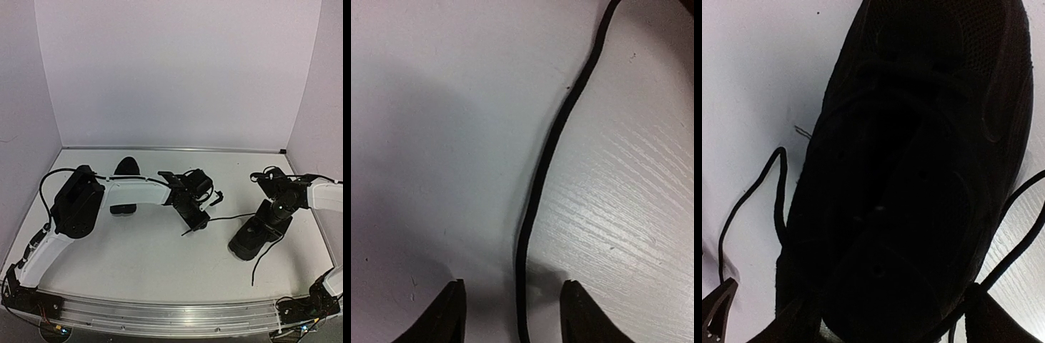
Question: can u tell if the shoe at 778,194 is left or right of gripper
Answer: Left.

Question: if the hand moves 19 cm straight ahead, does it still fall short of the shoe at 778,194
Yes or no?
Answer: No.

